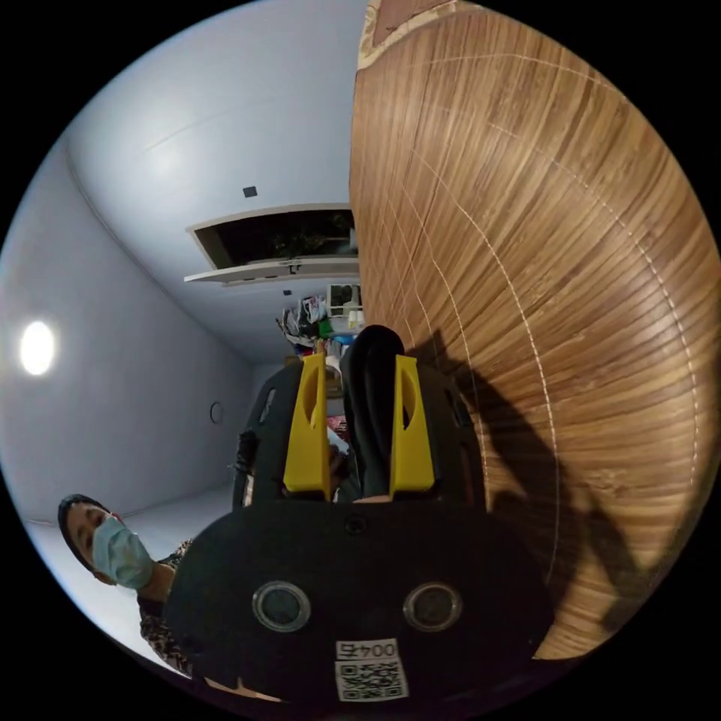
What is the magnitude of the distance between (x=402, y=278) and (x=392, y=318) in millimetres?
96

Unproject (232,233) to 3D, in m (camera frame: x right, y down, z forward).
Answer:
(-1.692, -1.708, 2.085)

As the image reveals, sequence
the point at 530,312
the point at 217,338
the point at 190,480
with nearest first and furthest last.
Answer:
the point at 530,312, the point at 190,480, the point at 217,338

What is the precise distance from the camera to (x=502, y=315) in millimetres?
114

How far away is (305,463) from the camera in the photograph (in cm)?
6.6

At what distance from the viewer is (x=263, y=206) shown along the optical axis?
1.492 meters

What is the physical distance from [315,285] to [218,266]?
134.4 cm

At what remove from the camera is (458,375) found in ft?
0.574

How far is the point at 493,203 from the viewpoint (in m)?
0.096

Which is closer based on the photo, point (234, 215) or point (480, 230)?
point (480, 230)

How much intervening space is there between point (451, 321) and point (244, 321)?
4155mm

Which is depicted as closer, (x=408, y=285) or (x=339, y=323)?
(x=408, y=285)

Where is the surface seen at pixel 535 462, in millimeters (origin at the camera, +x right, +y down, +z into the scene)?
(94, 52, 86)

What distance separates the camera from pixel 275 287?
8.938 feet

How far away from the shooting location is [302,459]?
6.7 cm

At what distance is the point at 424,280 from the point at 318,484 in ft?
0.771

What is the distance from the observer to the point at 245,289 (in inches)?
104.74

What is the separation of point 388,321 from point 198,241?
102.95 inches

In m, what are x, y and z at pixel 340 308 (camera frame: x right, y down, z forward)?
(-0.319, -0.784, 2.721)

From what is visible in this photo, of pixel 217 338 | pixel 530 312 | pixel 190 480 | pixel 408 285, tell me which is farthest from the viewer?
pixel 217 338

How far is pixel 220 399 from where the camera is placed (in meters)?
4.157

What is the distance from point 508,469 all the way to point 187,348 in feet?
14.696

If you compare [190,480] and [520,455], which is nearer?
[520,455]
